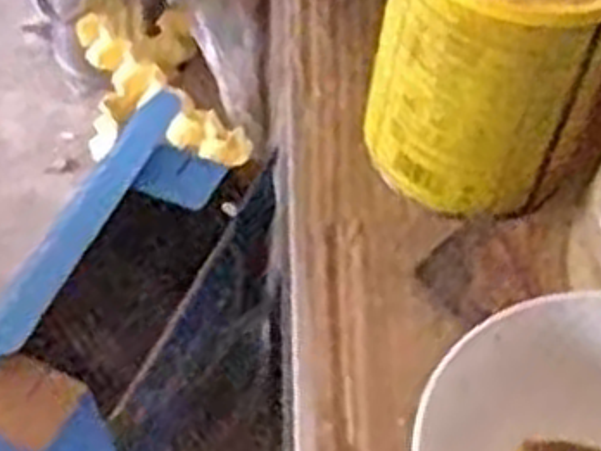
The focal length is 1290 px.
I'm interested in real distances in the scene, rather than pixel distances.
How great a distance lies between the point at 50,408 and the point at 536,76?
62.6cm

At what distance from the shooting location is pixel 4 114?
5.111 feet

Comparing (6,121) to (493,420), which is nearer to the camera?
(493,420)

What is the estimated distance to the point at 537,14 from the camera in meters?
0.496

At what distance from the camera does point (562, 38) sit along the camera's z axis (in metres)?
0.503

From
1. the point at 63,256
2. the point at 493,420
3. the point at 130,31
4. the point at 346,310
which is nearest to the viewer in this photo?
the point at 493,420

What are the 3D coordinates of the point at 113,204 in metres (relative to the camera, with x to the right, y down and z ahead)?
(-0.157, -0.017, 1.076)

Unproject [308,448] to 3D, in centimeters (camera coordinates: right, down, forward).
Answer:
(0.3, 9.0, 52.2)

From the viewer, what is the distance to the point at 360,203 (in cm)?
58.8

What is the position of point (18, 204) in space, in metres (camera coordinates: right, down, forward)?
(-0.331, -0.024, 1.499)

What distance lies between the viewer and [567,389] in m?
0.498

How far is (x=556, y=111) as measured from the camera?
0.533 metres

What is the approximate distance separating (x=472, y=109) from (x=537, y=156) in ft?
0.131

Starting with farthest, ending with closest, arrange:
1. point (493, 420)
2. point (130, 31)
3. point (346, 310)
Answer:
point (130, 31) → point (346, 310) → point (493, 420)

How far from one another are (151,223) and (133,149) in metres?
0.066

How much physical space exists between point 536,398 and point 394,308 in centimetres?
8.1

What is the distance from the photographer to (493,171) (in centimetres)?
56.1

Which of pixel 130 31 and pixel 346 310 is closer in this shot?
pixel 346 310

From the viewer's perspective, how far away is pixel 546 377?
1.641 feet

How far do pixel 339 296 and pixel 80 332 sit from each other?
1.689 ft

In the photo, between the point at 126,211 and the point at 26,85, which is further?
the point at 26,85

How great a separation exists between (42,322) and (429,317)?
53.4 cm

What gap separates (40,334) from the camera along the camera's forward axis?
1.014 metres
